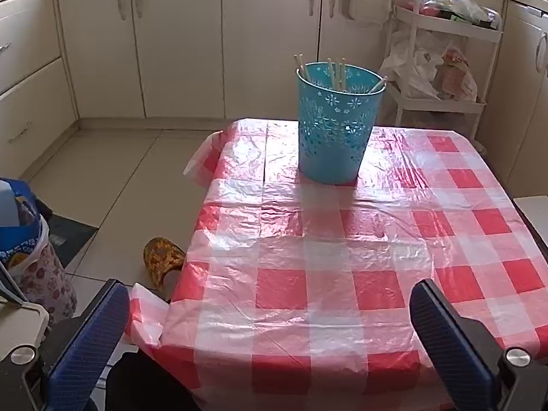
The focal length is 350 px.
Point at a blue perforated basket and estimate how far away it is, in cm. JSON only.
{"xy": [338, 125], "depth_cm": 46.2}
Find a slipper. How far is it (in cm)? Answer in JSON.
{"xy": [163, 258], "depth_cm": 84.4}
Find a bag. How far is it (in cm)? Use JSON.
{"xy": [21, 242], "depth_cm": 58.1}
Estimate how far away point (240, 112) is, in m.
1.44
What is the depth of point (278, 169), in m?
0.56
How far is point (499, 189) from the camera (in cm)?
52.0
